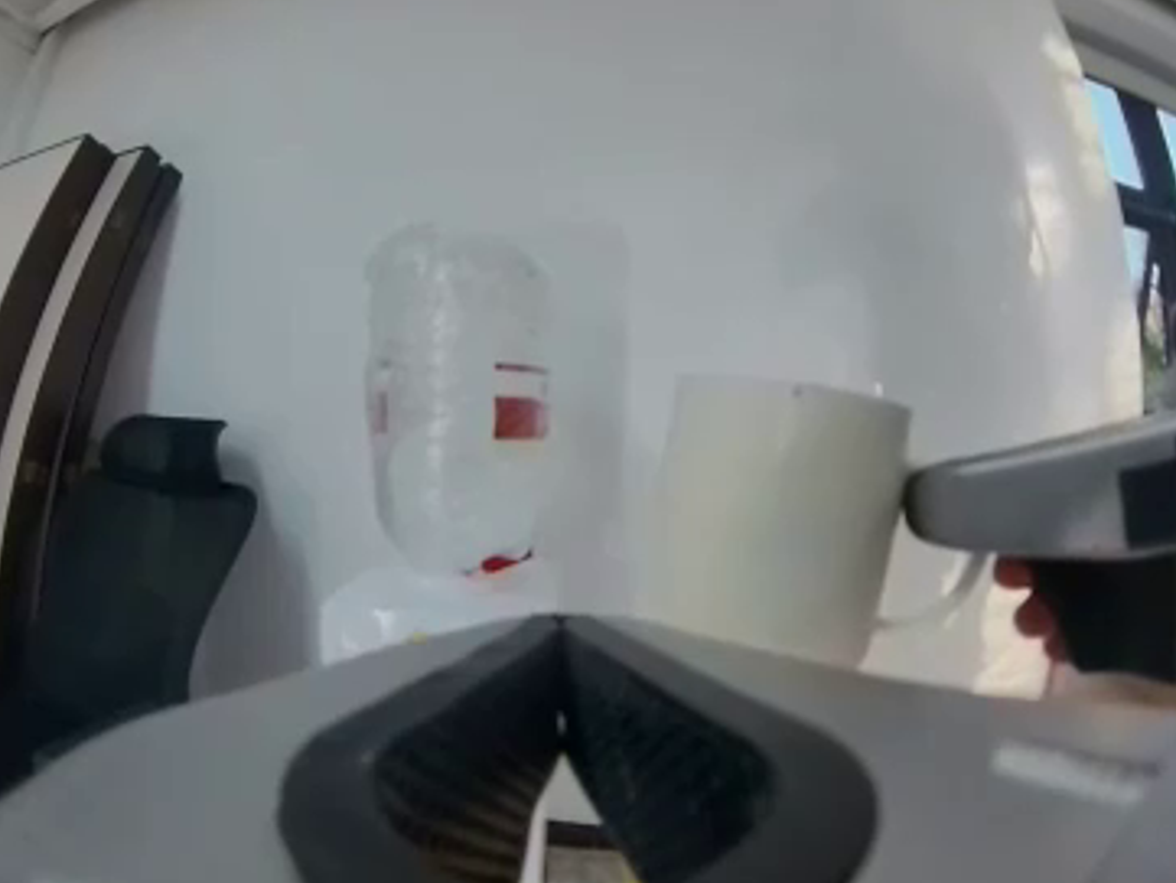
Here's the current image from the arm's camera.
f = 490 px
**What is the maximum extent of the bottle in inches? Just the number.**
17.1

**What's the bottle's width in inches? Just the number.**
9.5

